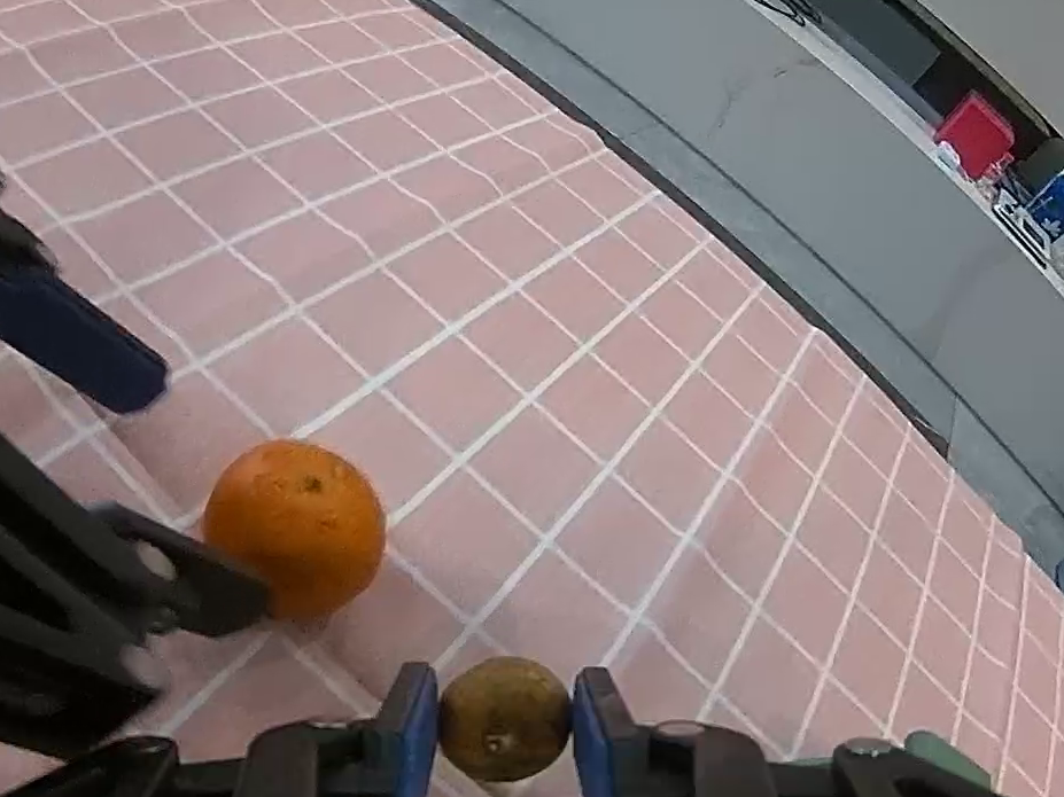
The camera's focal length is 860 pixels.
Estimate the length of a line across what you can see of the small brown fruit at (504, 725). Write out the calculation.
Real span ≈ 2.3 cm
Edge pixels: (504, 657), (504, 781)
Span in pixels = 781 - 657 = 124 px
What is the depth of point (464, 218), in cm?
36.1
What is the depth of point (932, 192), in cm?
133.6
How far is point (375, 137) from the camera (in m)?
0.367
